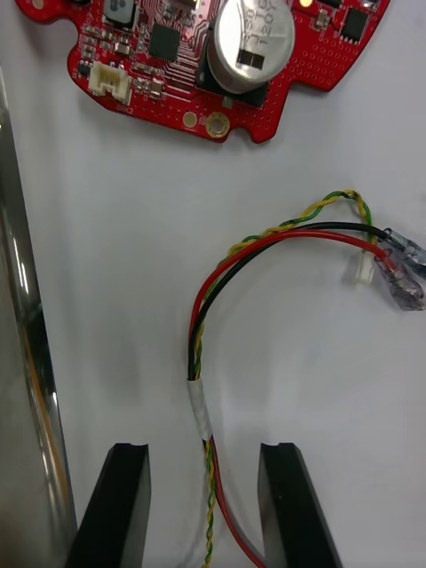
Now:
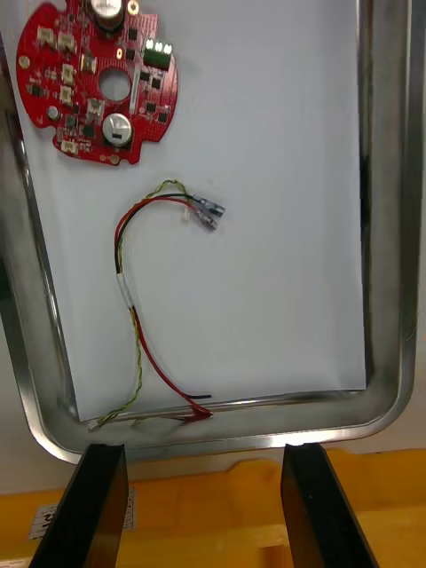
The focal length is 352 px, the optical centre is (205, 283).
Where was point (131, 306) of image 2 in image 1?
[208, 438]
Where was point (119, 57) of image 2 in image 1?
out of view
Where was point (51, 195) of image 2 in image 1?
[58, 198]
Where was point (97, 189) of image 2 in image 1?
[163, 193]
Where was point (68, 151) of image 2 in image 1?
[106, 93]
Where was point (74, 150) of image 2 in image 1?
[123, 93]
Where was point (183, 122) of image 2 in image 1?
[401, 42]
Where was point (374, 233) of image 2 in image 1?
out of view
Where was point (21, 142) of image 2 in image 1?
out of view
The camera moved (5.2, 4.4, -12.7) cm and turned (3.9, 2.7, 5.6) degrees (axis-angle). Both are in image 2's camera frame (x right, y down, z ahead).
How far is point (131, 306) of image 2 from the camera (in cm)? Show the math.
Match in image 1: (208, 438)
Lens distortion: small
With the camera's turn undone = (208, 438) rotated by (-3.9, -2.7, -5.6) degrees = (208, 467)
Disparity in y = 467 − 306 = 161 px
Pixels from centre = 467 − 283 = 184 px
Depth = (focal length × move down − pixels from centre × move ahead) ÷ disparity = (352 × 4.4 − 184 × (-12.7)) ÷ 161 = (1548.8 − (-2336.8)) ÷ 161 = 3885.6 ÷ 161 = 24.1 cm
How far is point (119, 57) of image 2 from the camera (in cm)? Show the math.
Match in image 1: out of view, so can't triangulate
Estimated depth ≈ 20.2 cm
